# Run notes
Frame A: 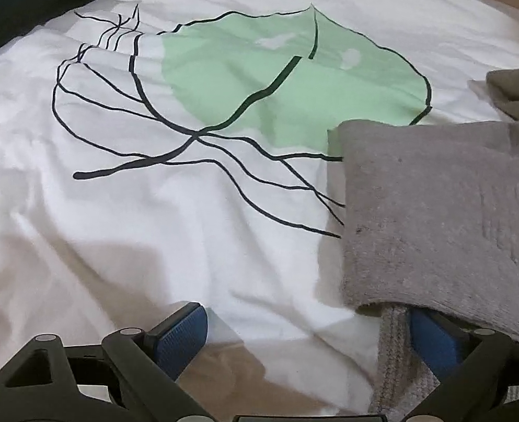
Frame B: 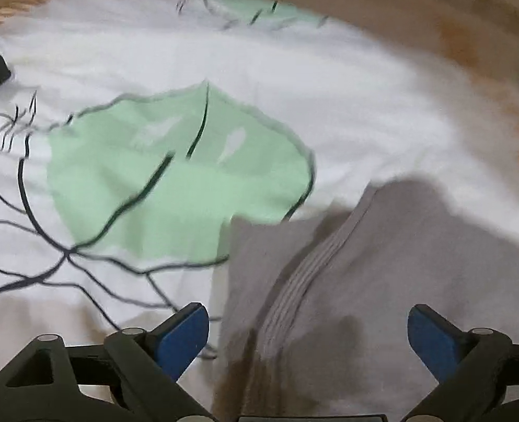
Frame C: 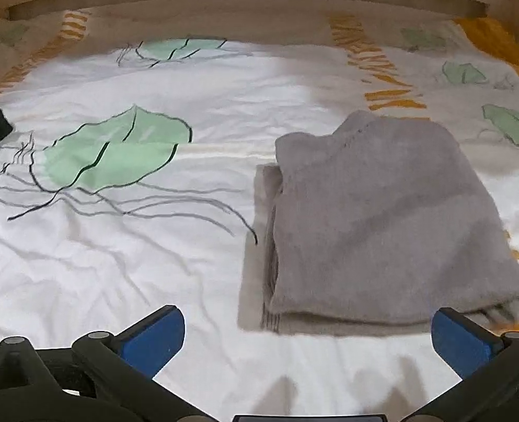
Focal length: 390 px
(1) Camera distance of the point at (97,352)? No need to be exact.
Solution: About 87 mm.
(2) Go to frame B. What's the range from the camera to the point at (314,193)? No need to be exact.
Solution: About 293 mm.
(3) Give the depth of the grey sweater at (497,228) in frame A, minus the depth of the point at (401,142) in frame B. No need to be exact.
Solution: -232 mm.
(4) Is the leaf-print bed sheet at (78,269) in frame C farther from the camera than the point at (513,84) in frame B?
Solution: No.
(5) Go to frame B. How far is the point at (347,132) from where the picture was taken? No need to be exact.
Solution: About 377 mm.
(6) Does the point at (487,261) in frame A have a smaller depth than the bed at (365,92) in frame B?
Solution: Yes.
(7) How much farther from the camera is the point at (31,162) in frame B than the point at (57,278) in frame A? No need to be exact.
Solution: 115 mm.
